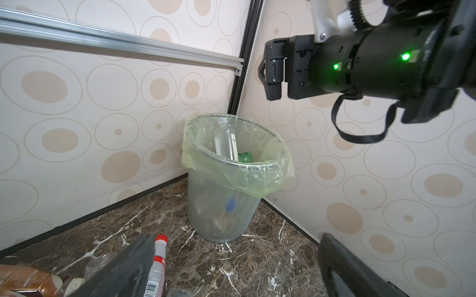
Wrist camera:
The white bottle near (x=223, y=134) stays where it is. Does the brown bottle near (x=40, y=283) need to be moved left or right to reach it?
a. left
b. right
b. right

In screen terms, is the white bottle near (x=223, y=134) up or down from the brown bottle near (x=40, y=283)?
a. down
b. up
b. up

